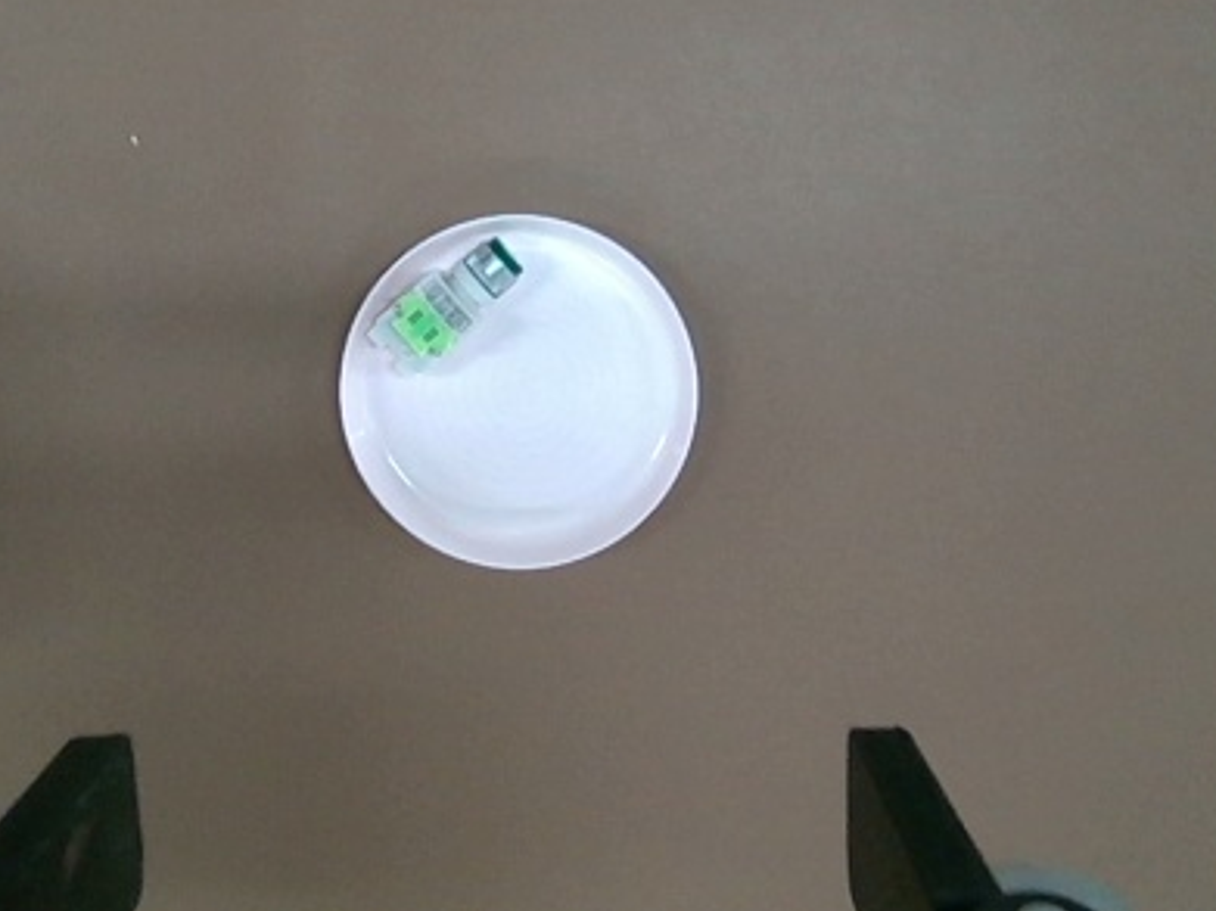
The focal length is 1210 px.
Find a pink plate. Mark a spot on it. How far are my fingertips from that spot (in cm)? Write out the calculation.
Where the fingertips would meet: at (493, 753), depth ≈ 16.4 cm
Pink plate: at (567, 439), depth ≈ 63.6 cm
Forward = object depth - fingertip depth = 63.6 - 16.4 = 47.2 cm
Right of the fingertips ≈ 0.8 cm
Down from the fingertips ≈ 0.6 cm
Distance = √(forward² + right² + down²) = √(47.2² + 0.8² + 0.6²) = 47.2 cm
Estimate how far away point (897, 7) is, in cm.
61.7
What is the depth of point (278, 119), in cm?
62.5
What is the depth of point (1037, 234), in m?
0.626
